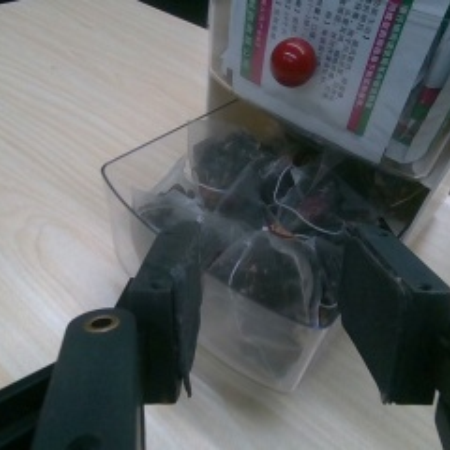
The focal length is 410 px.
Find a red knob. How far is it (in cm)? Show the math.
Position in the image: (293, 60)
Edges: (293, 38), (293, 87)
Size in the image = 87 − 38 = 49 px
Actual size ≈ 1.7 cm
Distance from the camera = focal length × actual size ÷ size in the image = 410 × 1.7 ÷ 49 = 14.2 cm
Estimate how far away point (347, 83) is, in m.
0.151
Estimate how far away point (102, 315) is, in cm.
7.0
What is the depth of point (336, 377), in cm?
21.3
